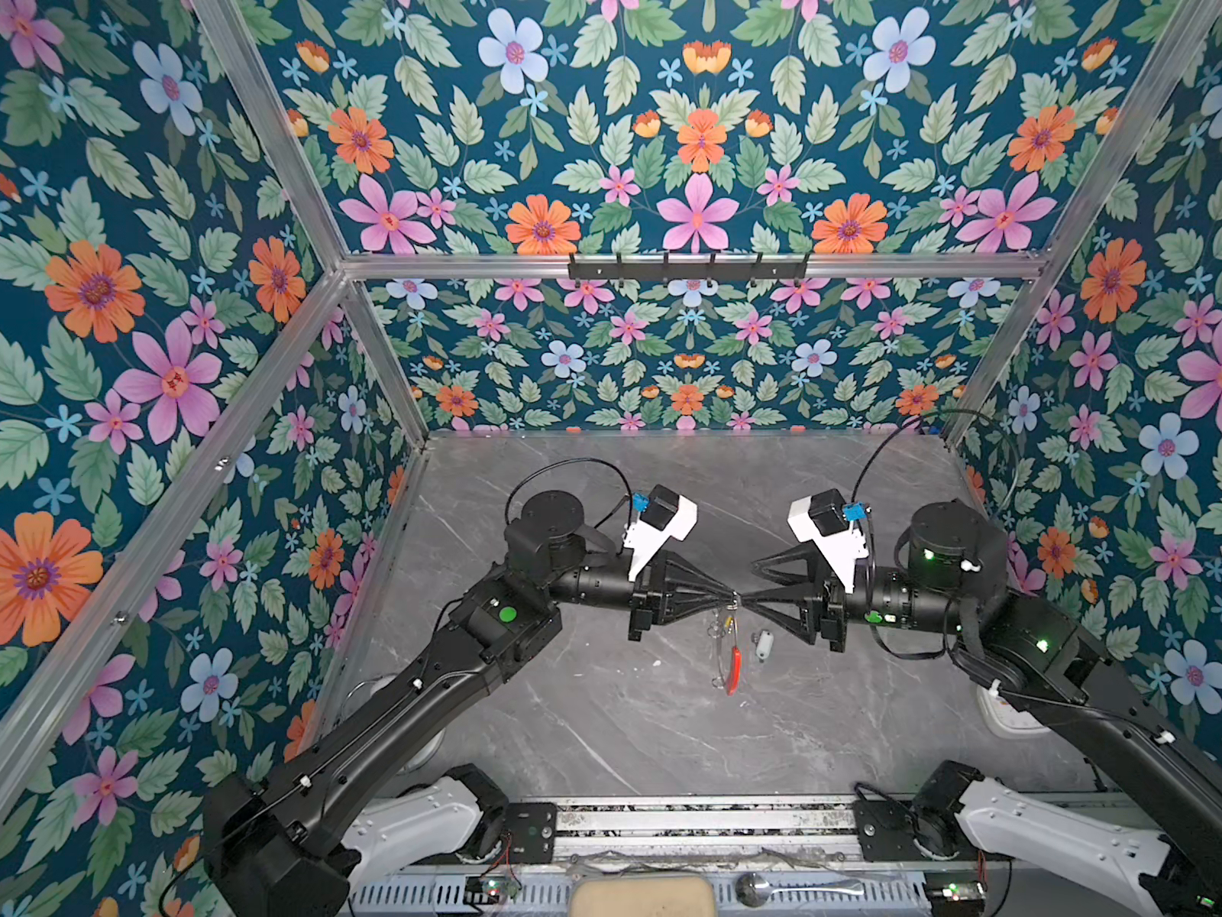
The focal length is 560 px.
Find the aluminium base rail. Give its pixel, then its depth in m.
(758, 833), 0.764 m
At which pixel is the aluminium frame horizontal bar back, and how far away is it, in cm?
(1019, 267), 95.3 cm
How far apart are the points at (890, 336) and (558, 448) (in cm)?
71.1
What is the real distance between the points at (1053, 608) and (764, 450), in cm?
78.3
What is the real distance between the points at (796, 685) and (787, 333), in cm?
64.1
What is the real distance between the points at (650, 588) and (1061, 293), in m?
0.918
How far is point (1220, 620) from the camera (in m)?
0.687
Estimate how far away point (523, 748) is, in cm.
83.1
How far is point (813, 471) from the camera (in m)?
1.175
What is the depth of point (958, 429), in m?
1.230
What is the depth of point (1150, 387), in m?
0.779
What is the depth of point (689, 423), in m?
1.236
